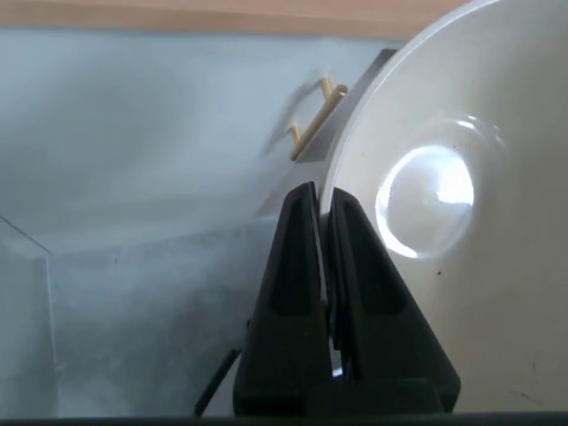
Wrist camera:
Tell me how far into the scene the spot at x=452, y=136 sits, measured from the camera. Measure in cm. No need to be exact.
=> 15 centimetres
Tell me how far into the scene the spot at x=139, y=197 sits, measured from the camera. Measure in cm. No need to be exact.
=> 53 centimetres
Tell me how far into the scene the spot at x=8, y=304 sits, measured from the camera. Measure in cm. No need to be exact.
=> 58 centimetres
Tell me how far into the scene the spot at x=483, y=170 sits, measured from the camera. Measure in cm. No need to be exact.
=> 16 centimetres
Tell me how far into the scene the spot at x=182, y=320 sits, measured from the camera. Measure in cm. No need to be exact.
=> 88 centimetres
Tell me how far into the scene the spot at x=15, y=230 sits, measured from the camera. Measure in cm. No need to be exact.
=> 53 centimetres
